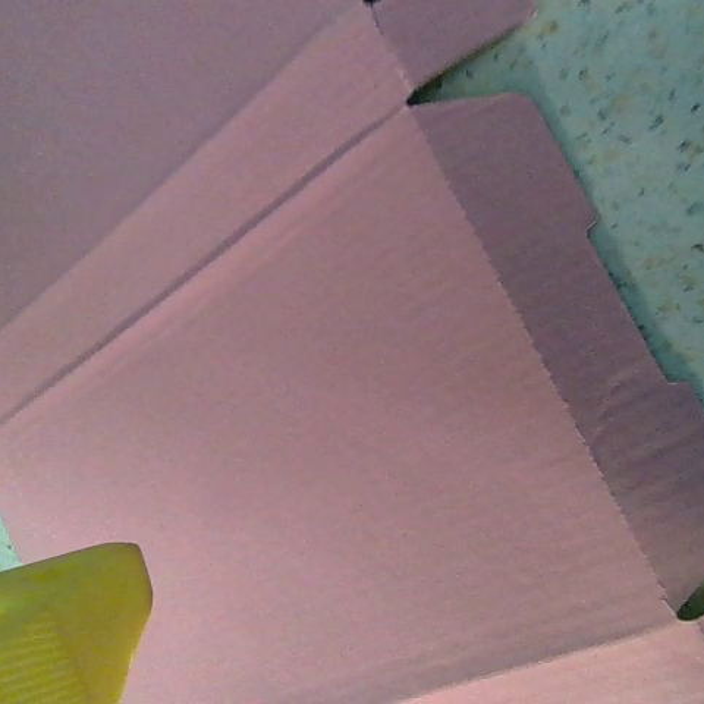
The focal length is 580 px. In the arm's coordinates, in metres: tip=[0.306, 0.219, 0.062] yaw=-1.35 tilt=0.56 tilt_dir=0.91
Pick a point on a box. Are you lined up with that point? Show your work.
Box: pixel (319, 440)
Where the gripper would land: (509, 490)
Offset right in the image ≈ -0.054 m
Offset up in the image ≈ 0.009 m
Image right, in the arm's axes = (cos(yaw), sin(yaw)) = (cos(-1.35), sin(-1.35)) = (0.219, -0.976)
Image up, in the arm's axes = (-sin(yaw), cos(yaw)) = (0.976, 0.219)
Move = offset right · image right + offset up · image up = -0.054 · (0.219, -0.976) + 0.009 · (0.976, 0.219) = (-0.003, 0.055) m
Target = tip + move = (0.306, 0.219) + (-0.003, 0.055) = (0.303, 0.274) m
Length of the move = √((-0.003)² + 0.055²) = 0.055 m
Lined up (within 0.02 m)? 0.055 ≥ 0.02, so no
